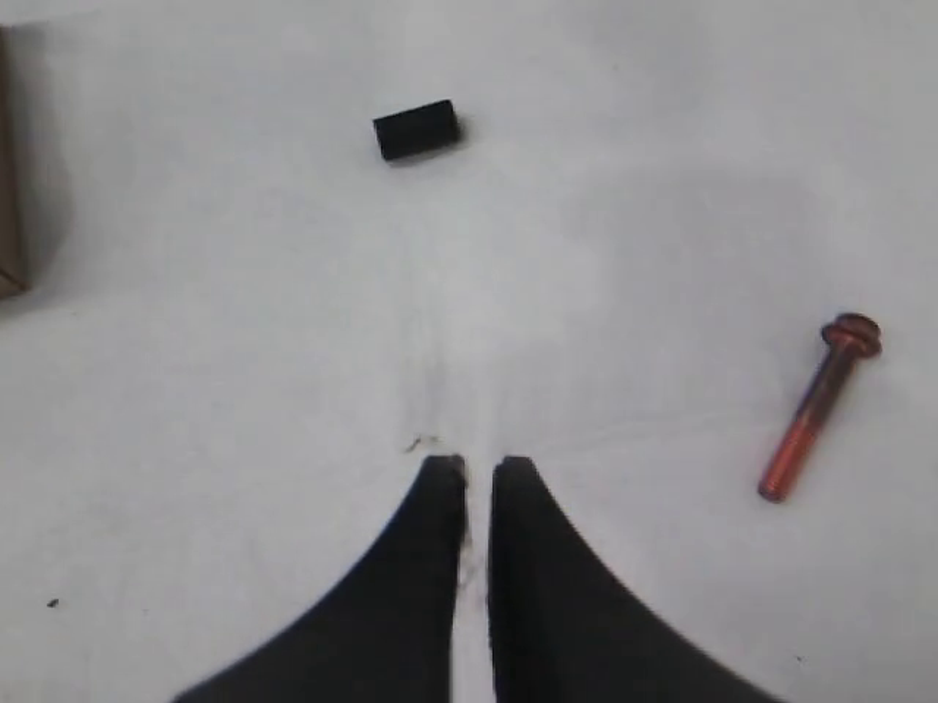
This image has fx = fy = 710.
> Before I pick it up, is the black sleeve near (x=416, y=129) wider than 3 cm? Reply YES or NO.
NO.
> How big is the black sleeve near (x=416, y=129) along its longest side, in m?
0.035 m.
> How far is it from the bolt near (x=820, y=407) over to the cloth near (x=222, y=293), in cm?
22.7 cm.
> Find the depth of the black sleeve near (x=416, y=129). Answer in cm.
29.6 cm.
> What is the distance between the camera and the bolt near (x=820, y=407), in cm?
25.4 cm.
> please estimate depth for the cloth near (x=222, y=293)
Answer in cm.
28.3 cm.
